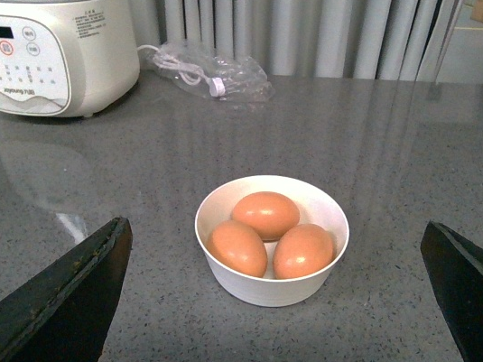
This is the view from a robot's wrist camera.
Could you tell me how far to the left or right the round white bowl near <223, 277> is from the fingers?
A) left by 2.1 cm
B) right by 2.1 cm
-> A)
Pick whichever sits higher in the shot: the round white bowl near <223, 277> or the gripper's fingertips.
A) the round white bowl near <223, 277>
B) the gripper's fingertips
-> B)
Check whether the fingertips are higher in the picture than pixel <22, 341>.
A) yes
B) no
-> A)
